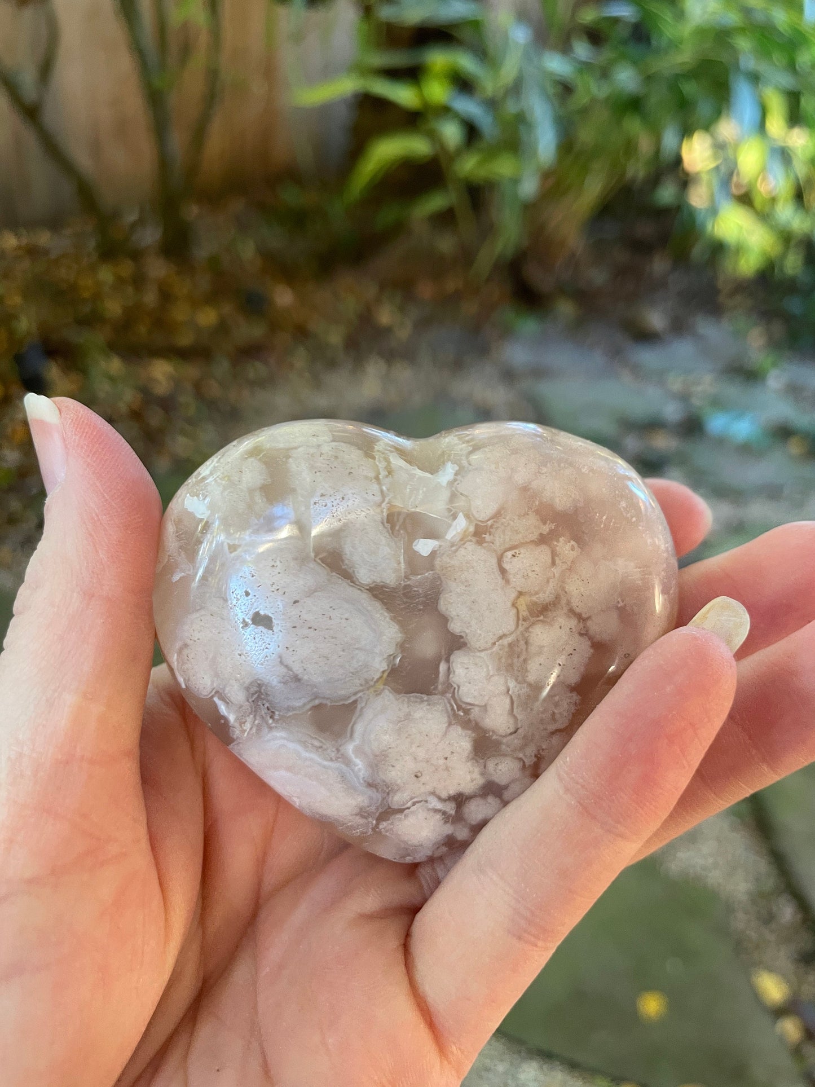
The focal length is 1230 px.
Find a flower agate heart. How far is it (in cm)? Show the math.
Location: (408, 613)
Endpoints: (164, 643), (673, 579)
Apparent span = √((673 − 164)² + (643 − 579)²) = 513 px
Physical span ≈ 6.8 cm
Depth = focal length × physical span ÷ apparent span = 1230 × 6.8 ÷ 513 = 16.3 cm
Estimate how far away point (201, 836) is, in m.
0.172
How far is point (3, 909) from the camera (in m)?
0.150
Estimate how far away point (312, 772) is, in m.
0.164
